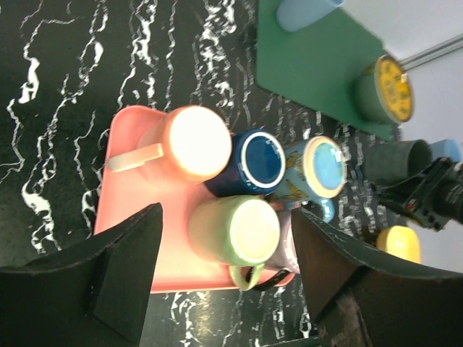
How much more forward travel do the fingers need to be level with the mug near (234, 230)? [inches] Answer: 2.8 inches
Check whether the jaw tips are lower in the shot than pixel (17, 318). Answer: no
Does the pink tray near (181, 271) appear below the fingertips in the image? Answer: yes
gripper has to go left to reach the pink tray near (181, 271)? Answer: yes
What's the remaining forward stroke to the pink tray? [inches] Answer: 2.2 inches
